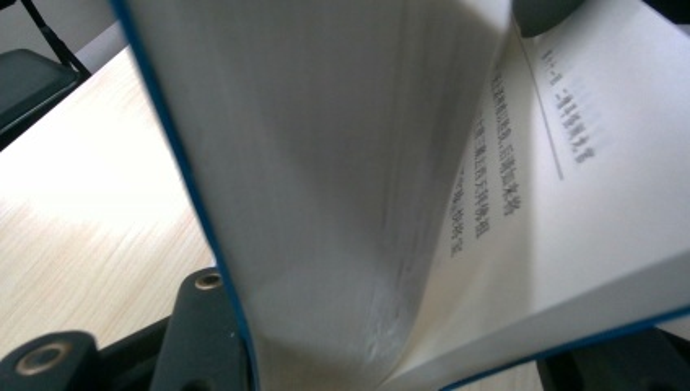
What's the range from the camera to the surface at (78,95)? Answer in a sentence.
=> From the viewpoint of this photo, the surface at (78,95) is 44.0 cm away.
How far do you reckon the surface at (132,100) is from the surface at (121,206)? Reply in plain English.
=> Straight-line distance, the surface at (132,100) to the surface at (121,206): 16.7 cm.
Depth to the surface at (121,206), please. Answer in a sentence.
=> The surface at (121,206) has a depth from the camera of 32.1 cm.
Looking at this photo, what's the depth of the surface at (39,191)? Answer in a sentence.
=> The surface at (39,191) sits 34.6 cm from the camera.
Between the surface at (13,199) and the surface at (132,100), which is at greater depth? Answer in a sentence.
=> Of the surface at (13,199) and the surface at (132,100), the more distant from the viewpoint is the surface at (132,100).
From the camera's point of view, is the surface at (82,17) or the surface at (78,64) farther away? Answer in a sentence.
=> Ranking the surface at (78,64) and the surface at (82,17) by depth, the farther comes out as the surface at (82,17).
Quick check: how far is the surface at (78,95) from the surface at (13,199)? Answer in a sentence.
=> A straight line from the surface at (78,95) to the surface at (13,199) would be 16.2 cm long.
Checking: how far is the surface at (39,191) from the surface at (78,64)? Answer in a sentence.
=> Taking depth into account, the surface at (39,191) and the surface at (78,64) are 95.5 cm apart.
